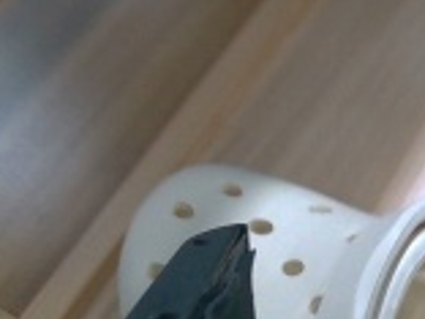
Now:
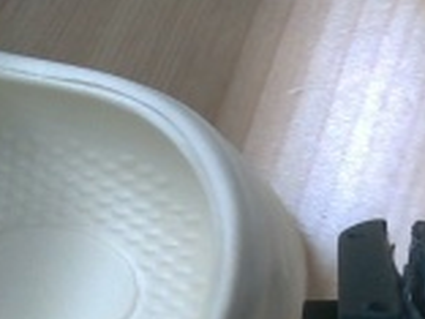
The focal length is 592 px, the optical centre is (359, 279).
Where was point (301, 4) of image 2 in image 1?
out of view
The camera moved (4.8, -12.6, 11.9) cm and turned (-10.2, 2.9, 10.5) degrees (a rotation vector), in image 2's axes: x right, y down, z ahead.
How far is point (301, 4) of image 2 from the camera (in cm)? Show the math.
Match in image 1: out of view, so can't triangulate
Estimated depth ≈ 16.5 cm
